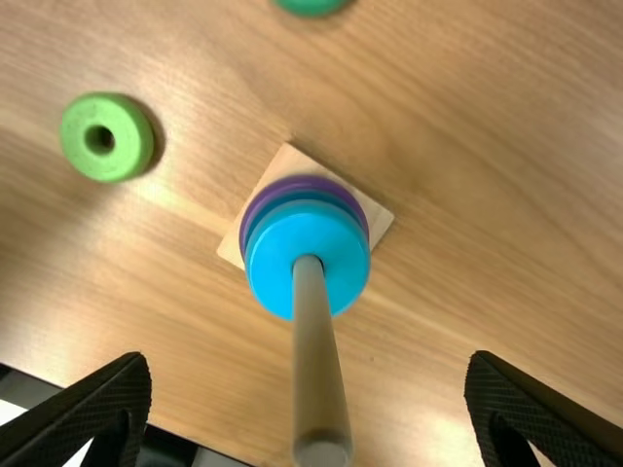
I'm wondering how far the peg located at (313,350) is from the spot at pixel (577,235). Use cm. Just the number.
24.9
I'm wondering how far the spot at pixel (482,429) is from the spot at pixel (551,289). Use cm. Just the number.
24.0
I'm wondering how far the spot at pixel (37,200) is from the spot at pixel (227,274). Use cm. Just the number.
13.5
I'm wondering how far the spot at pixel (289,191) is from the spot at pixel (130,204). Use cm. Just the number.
11.9
